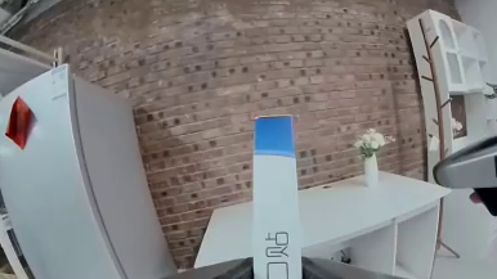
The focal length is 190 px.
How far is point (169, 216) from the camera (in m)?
1.14
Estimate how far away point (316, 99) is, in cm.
125.7
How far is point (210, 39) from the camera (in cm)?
106.1
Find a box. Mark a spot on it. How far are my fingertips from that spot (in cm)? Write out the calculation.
Where the fingertips would meet: pixel (292, 254), depth ≈ 11.0 cm
Box: pixel (277, 260), depth ≈ 9.3 cm
Forward = object depth - fingertip depth = 9.3 - 11.0 = -1.7 cm
Right of the fingertips ≈ -0.9 cm
Down from the fingertips ≈ -0.5 cm
Straight-line distance = √(forward² + right² + down²) = √((-1.7)² + (-0.9)² + (-0.5)²) = 2.0 cm
